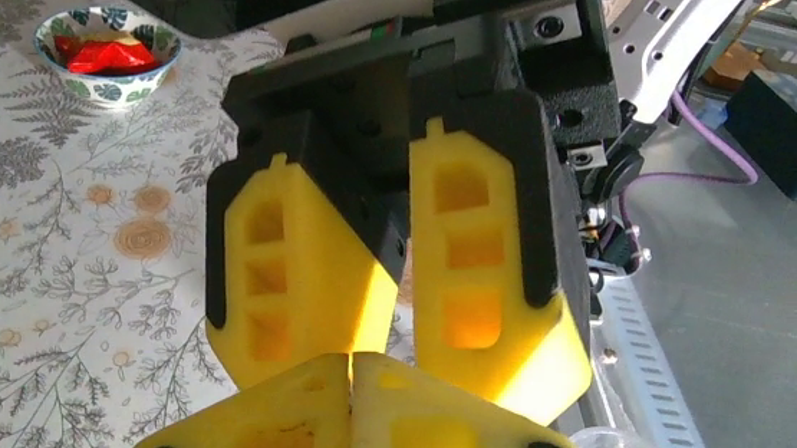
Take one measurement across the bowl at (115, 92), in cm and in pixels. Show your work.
True size ≈ 12.0 cm
Opposite edges: (42, 23), (163, 79)
Apparent size = √((163 - 42)² + (79 - 23)²) = 133 px
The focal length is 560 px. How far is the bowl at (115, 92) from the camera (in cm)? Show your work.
Distance from the camera = focal length × true size / apparent size = 560 × 12.0 / 133 = 50.5 cm
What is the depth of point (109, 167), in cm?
45.4
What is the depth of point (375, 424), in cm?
6.8
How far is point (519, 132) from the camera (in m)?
0.100
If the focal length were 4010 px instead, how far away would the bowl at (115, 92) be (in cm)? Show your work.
Distance from the camera = focal length × true size / apparent size = 4010 × 12.0 / 133 = 361.8 cm
